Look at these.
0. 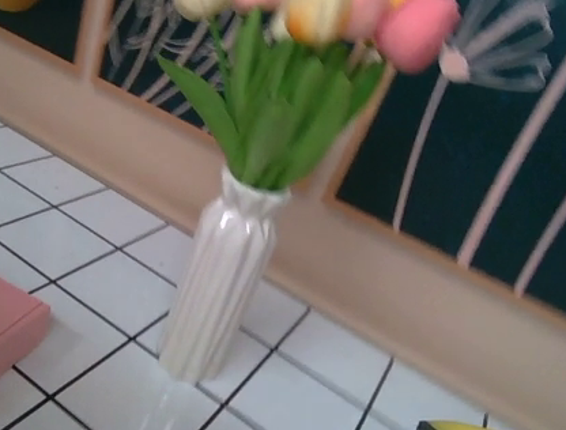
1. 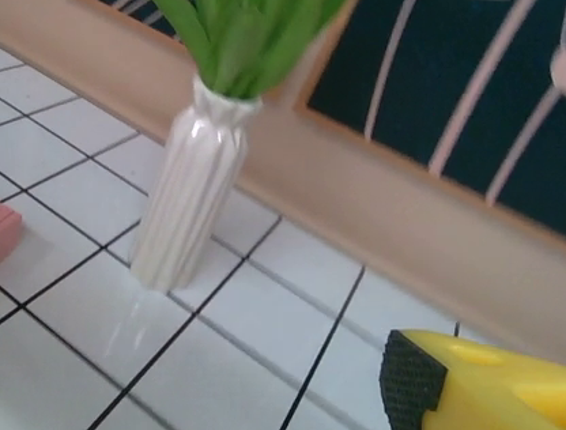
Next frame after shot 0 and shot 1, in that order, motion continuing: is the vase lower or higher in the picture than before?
higher
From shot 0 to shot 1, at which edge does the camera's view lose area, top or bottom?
top
